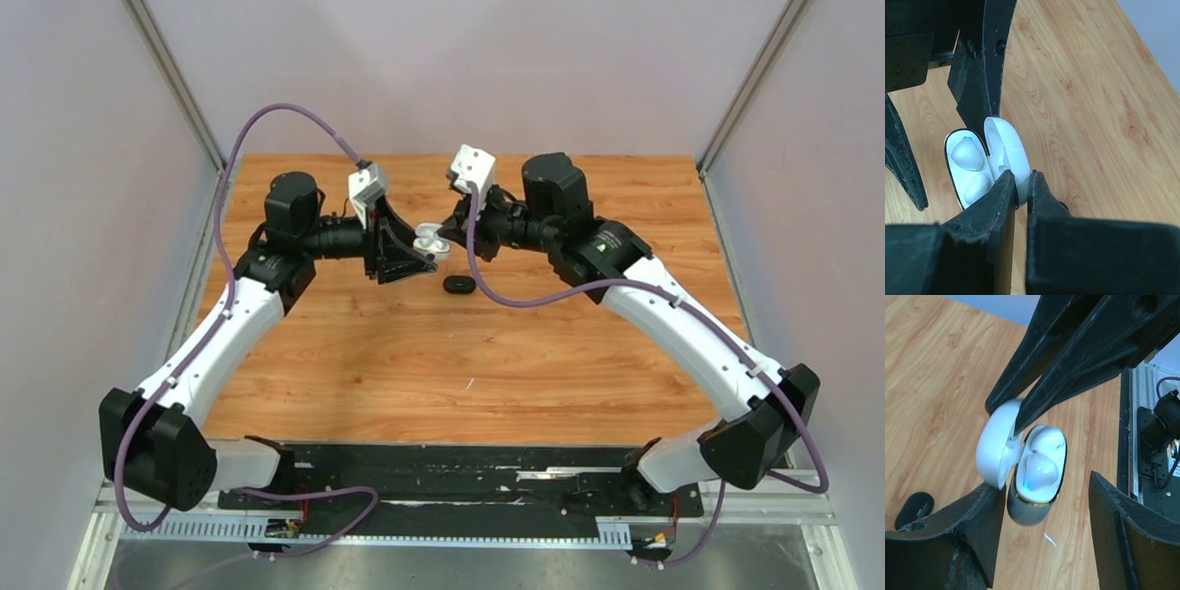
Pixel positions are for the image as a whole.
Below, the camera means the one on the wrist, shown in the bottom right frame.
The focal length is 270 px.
please estimate depth for the case near 1035,501
(in cm) Round it. Reply in plain English.
The depth is 11 centimeters.
